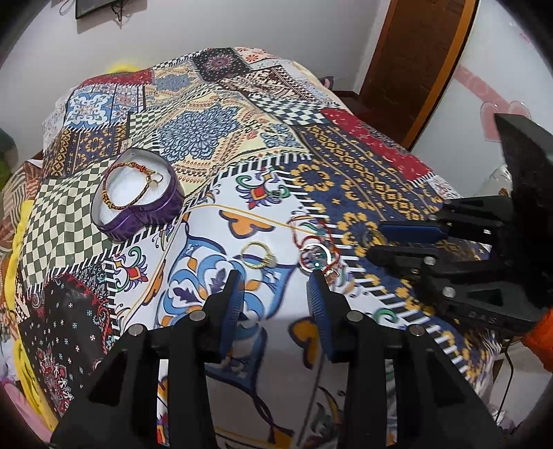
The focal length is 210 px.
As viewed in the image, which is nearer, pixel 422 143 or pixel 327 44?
pixel 422 143

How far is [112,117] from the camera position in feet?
1.010

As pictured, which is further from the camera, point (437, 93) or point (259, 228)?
point (437, 93)

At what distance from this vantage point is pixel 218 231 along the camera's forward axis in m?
0.151

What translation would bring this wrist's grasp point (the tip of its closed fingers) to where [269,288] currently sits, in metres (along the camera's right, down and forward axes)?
(-0.004, 0.006, -0.004)

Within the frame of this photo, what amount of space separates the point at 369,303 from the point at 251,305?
0.073 metres

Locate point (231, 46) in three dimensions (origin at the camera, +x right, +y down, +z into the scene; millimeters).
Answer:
(-291, -1132, 993)

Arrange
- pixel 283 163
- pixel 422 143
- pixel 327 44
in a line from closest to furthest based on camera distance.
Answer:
pixel 283 163
pixel 422 143
pixel 327 44

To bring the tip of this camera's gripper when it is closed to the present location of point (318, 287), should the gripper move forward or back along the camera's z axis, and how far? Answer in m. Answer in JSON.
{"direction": "back", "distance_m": 0.029}

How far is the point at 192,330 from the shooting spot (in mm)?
67

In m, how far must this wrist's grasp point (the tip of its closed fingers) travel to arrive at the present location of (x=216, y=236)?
0.053

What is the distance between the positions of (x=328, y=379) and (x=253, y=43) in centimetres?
160.4

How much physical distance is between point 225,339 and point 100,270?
17.6 cm

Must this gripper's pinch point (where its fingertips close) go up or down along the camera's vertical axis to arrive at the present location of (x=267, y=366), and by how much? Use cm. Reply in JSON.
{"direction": "down", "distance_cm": 4.0}

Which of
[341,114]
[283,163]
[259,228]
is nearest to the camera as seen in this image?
[259,228]

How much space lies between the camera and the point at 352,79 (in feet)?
5.613

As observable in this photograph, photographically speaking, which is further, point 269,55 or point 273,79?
point 269,55

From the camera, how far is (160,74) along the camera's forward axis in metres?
0.466

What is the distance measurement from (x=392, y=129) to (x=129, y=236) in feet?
6.599

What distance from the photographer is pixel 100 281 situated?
0.483ft

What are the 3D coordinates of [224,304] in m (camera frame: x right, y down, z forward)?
(-0.023, 0.036, 0.087)

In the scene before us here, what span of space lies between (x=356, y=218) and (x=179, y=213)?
16.4cm

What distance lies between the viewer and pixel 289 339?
0.335 feet

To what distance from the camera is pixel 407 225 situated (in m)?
0.143

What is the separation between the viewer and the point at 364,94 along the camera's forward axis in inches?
67.73

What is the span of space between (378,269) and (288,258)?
2.64 inches

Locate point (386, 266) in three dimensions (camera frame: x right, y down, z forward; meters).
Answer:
(0.080, 0.032, 0.138)
